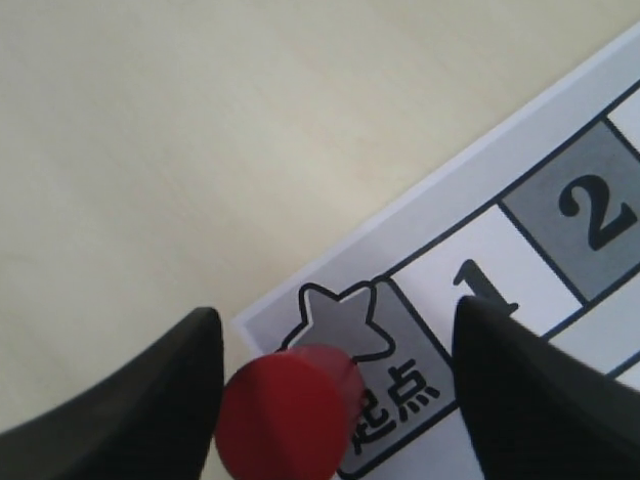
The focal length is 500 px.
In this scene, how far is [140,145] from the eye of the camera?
0.20 meters

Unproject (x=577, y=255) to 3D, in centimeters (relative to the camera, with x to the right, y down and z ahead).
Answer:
(8.7, 0.5, 17.3)

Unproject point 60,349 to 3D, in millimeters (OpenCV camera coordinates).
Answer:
(-99, 42, 196)

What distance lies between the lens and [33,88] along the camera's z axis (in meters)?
0.21

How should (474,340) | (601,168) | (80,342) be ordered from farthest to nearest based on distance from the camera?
(80,342) > (601,168) > (474,340)

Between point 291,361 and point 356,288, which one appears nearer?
point 291,361

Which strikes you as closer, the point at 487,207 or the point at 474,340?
the point at 474,340

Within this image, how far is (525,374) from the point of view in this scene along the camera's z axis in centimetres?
8.3

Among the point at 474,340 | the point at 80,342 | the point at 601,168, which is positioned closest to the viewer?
the point at 474,340

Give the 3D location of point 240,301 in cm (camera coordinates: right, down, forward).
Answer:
(-3.0, 2.3, 18.8)

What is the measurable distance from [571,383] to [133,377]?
0.07 meters

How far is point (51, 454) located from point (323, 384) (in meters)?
0.07

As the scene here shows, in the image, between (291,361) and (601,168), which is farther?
(601,168)

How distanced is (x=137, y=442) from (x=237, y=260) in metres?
0.12

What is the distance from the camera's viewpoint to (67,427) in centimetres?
6.9

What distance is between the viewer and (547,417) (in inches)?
2.98

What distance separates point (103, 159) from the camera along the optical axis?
0.672 feet

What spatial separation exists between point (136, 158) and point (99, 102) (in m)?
0.03

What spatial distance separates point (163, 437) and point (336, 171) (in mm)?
125

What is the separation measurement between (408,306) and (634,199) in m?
0.08

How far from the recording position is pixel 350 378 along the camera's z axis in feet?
0.50

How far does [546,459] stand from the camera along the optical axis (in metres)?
0.08

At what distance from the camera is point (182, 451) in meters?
0.09
